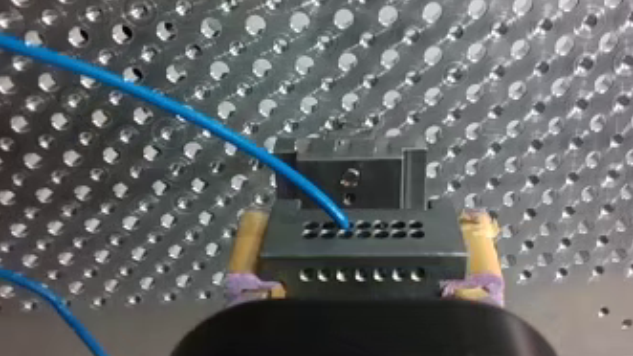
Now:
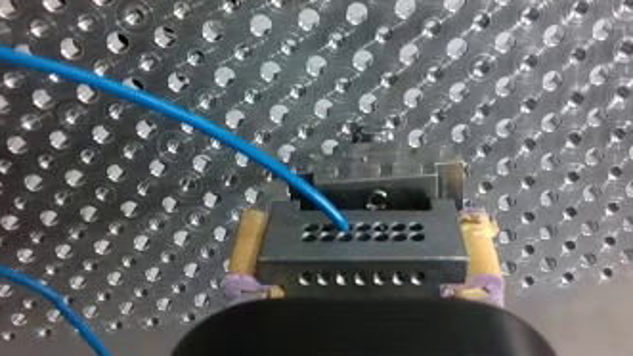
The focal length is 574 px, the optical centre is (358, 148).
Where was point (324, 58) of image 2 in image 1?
[311, 58]
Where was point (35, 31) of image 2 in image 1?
[46, 19]
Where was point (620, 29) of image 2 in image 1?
[581, 46]
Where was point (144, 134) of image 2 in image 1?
[140, 120]
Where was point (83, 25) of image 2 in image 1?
[90, 16]
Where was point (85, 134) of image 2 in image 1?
[84, 118]
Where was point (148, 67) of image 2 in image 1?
[148, 58]
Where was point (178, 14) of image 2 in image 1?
[180, 11]
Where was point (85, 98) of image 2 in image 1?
[87, 84]
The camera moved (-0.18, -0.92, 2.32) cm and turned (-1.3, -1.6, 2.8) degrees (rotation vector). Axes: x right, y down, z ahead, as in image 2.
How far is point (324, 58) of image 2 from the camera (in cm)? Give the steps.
Match in image 1: (311, 58)
Lens distortion: small
With the camera's turn undone = (311, 58) rotated by (1.3, 1.6, -2.8) degrees = (322, 47)
Shift in y = 47 − 58 = -11 px
Pixels from centre = 47 − 148 = -101 px
Depth = (focal length × move down − pixels from centre × move ahead) / shift = (574 × (-0.92) − (-101) × 2.32) / (-11) = (-528.08 − (-234.32)) / (-11) = -293.76 / (-11) = 26.7 cm
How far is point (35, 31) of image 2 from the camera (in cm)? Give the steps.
Match in image 1: (46, 19)
Lens distortion: small
With the camera's turn undone = (46, 19) rotated by (1.3, 1.6, -2.8) degrees = (59, 22)
Shift in x = 59 − 35 = 24 px
Pixels from centre = 59 − 358 = -299 px
Depth = (focal length × move right − pixels from centre × move ahead) / shift = (574 × (-0.18) − (-299) × 2.32) / 24 = (-103.32 − (-693.68)) / 24 = 590.36 / 24 = 24.6 cm
